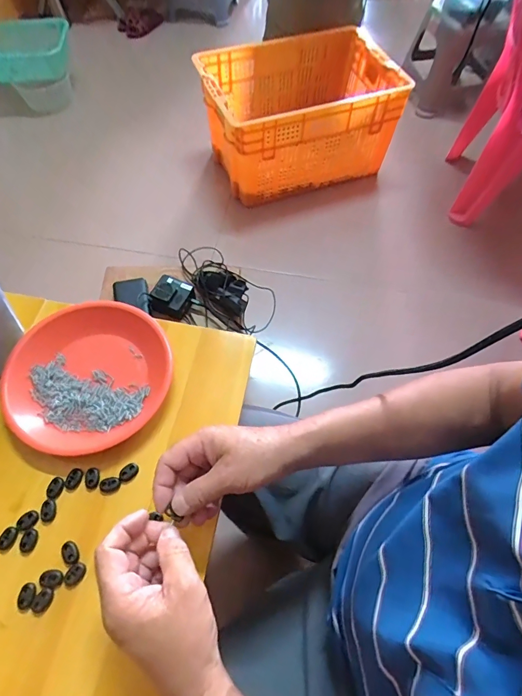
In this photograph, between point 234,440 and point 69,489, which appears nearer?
point 234,440

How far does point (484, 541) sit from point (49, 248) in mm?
1387

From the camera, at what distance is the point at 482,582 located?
23.6 cm

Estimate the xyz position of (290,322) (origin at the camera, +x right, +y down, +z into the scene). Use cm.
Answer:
(10.4, -8.8, 135.5)

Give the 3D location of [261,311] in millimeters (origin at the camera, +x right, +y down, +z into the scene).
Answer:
(1, -90, 961)

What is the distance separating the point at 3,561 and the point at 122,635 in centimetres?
19.6

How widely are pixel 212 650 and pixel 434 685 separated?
149 mm

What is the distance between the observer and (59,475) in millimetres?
435

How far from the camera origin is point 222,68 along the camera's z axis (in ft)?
4.354

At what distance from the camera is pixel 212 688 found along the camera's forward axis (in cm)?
27.1

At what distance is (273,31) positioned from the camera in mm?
1588

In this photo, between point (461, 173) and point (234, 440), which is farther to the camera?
point (461, 173)

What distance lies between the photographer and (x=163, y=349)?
485 millimetres

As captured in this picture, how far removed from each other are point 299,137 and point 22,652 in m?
1.282

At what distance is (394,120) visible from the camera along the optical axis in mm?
1344

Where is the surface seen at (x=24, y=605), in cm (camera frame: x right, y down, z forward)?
(-22.8, 24.9, 37.5)

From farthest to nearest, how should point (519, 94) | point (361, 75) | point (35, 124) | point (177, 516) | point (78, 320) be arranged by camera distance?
point (35, 124)
point (361, 75)
point (519, 94)
point (78, 320)
point (177, 516)

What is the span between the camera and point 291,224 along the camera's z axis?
1531mm

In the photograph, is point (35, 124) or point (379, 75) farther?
point (35, 124)

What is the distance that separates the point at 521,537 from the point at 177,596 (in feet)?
0.768

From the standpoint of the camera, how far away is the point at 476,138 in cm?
160.2

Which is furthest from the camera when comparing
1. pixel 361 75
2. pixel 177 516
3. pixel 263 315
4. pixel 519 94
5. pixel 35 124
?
pixel 35 124

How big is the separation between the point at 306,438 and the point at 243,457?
0.202 ft
